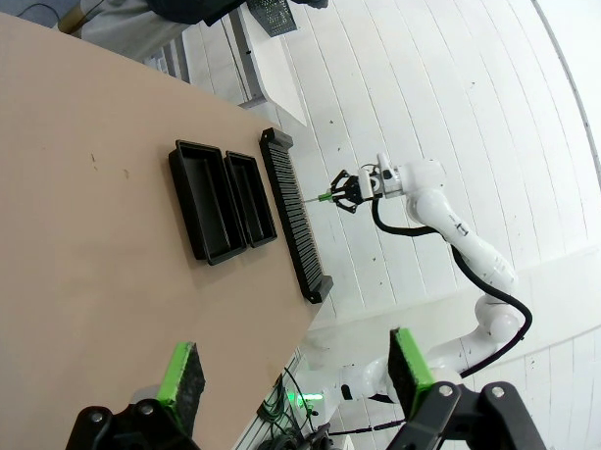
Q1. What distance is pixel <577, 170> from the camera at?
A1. 1.652 m

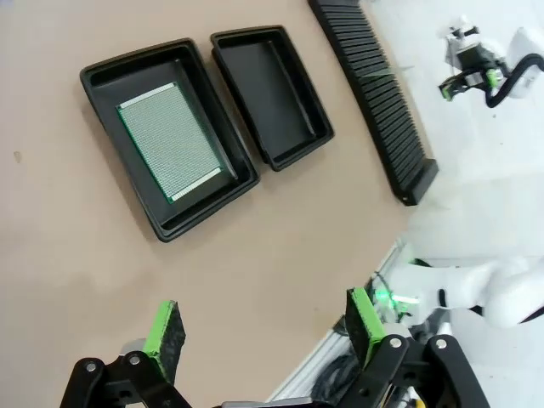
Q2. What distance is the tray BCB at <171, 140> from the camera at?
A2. 0.314 m

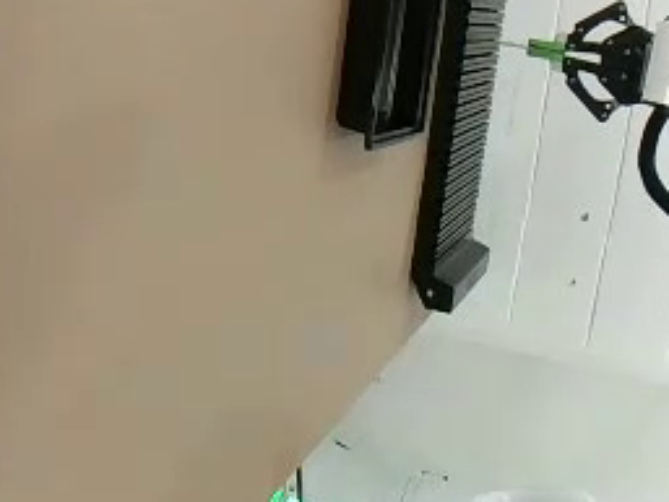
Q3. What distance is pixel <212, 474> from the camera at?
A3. 0.548 m

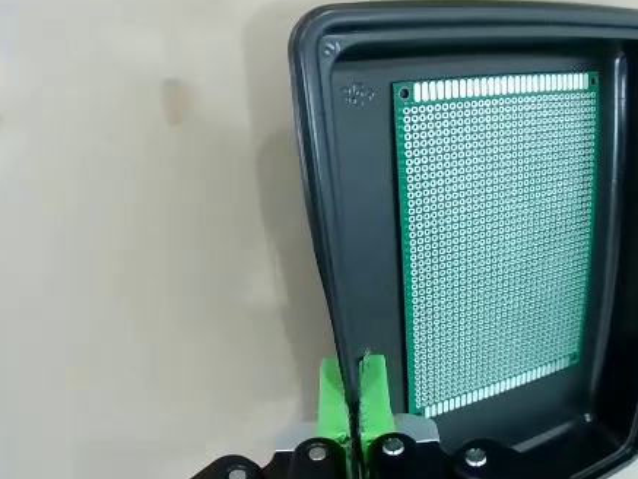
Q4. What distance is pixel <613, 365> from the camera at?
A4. 0.176 m

